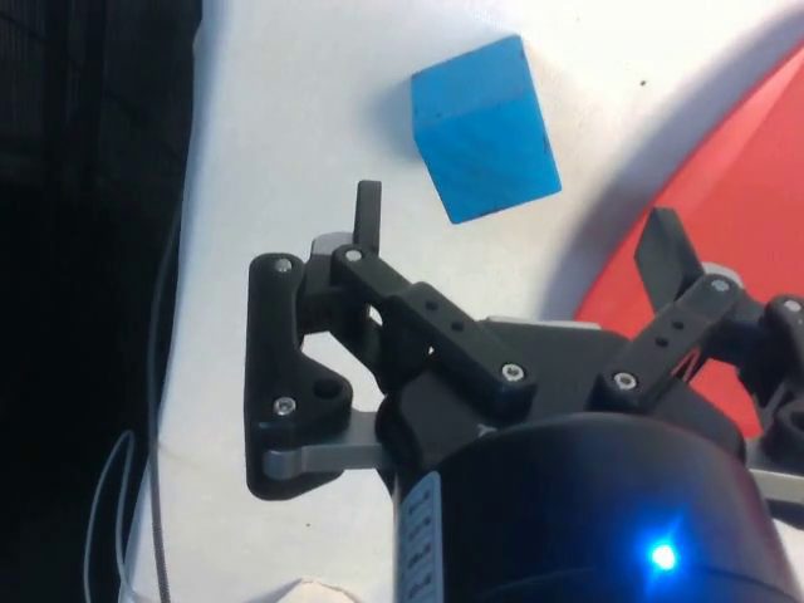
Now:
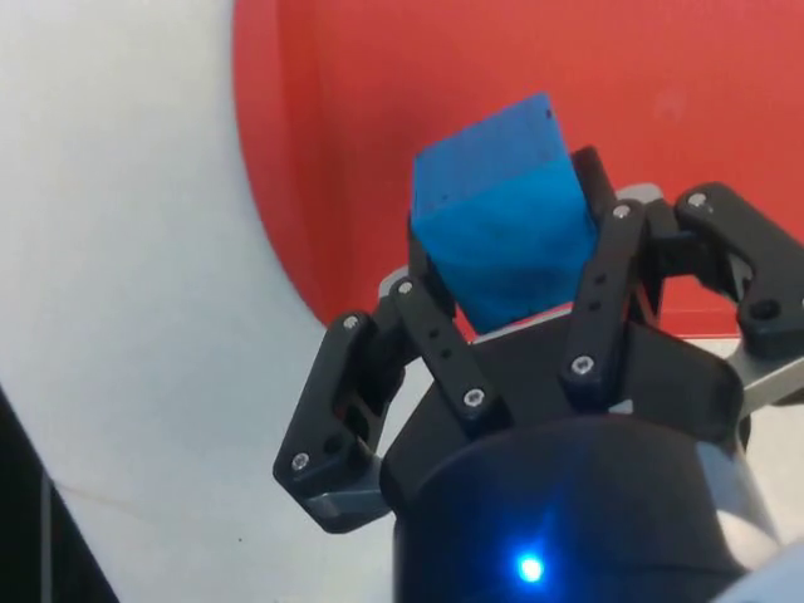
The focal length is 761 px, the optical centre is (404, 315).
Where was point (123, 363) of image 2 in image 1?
[320, 361]
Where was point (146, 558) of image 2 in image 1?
[200, 523]
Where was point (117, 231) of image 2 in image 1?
[409, 255]
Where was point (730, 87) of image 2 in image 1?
out of view
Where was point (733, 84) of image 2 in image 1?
out of view
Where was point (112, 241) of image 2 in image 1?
[397, 262]
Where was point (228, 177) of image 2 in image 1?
[547, 243]
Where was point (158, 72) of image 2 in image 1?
[559, 144]
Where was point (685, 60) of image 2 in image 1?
out of view
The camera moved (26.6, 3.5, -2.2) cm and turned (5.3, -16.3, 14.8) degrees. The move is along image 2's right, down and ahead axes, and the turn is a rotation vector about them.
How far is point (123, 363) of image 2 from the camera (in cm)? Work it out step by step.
Match in image 1: (320, 361)
Lens distortion: small
Corrected for the turn = (320, 361) rotated by (-5.3, 16.3, -14.8) degrees = (560, 425)
Disparity in x = 560 - 123 = 437 px
Pixels from centre = 560 - 404 = 156 px
Depth = (focal length * move right - pixels from centre * move ahead) / disparity = (761 * 26.6 - 156 * (-2.2)) / 437 = (20242.6 - (-343.2)) / 437 = 20585.8 / 437 = 47.1 cm
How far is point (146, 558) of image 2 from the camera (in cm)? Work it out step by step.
Match in image 1: (200, 523)
Lens distortion: small
Corrected for the turn = (200, 523) rotated by (-5.3, 16.3, -14.8) degrees = (485, 612)
Disparity in x = 485 - 146 = 339 px
Pixels from centre = 485 - 404 = 81 px
Depth = (focal length * move right - pixels from centre * move ahead) / disparity = (761 * 26.6 - 81 * (-2.2)) / 339 = (20242.6 - (-178.2)) / 339 = 20420.8 / 339 = 60.2 cm
